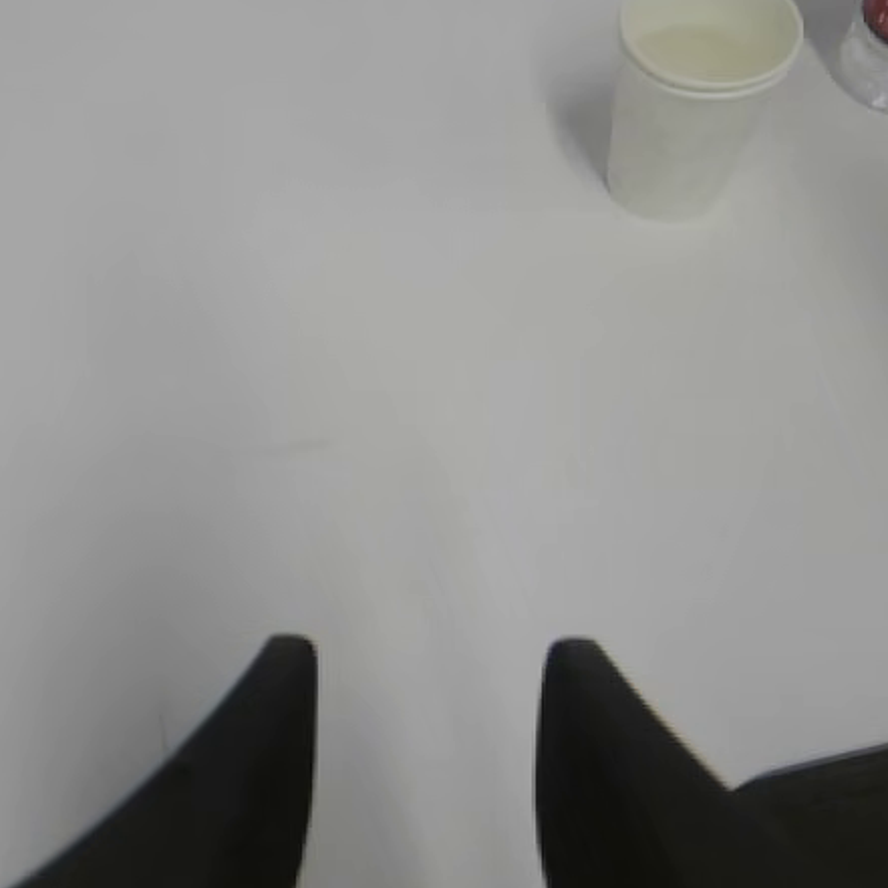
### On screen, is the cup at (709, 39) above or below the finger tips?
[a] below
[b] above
b

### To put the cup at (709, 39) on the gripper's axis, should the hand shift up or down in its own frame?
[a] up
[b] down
a

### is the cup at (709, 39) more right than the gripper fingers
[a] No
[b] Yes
b

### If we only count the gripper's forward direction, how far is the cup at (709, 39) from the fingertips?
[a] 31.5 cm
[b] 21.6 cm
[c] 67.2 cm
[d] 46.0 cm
a

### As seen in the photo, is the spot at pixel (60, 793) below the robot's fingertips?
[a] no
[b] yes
b

